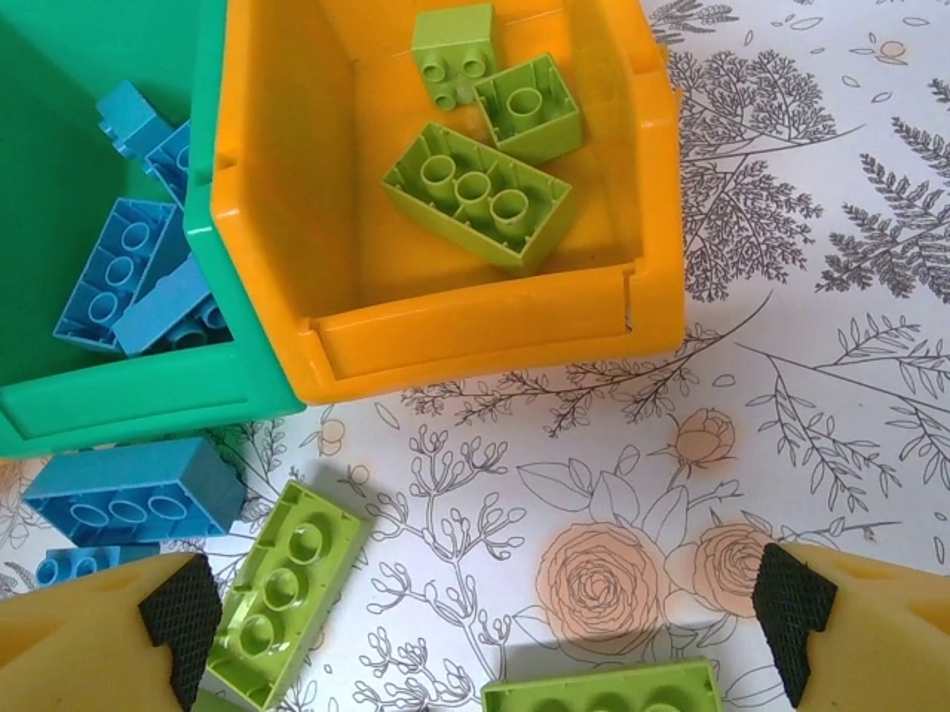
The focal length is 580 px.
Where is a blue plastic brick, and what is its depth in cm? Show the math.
Pixel: (166, 490)
Endpoints: (32, 507), (240, 482)
Size in the image = √((240 − 32)² + (507 − 482)²) = 209 px
Actual size ≈ 7.0 cm
Depth = focal length × actual size ÷ size in the image = 580 × 7.0 ÷ 209 = 19.4 cm
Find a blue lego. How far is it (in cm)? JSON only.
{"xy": [140, 245], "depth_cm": 23.2}
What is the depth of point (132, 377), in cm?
19.0
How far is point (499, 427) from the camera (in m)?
0.20
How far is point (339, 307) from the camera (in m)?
0.20
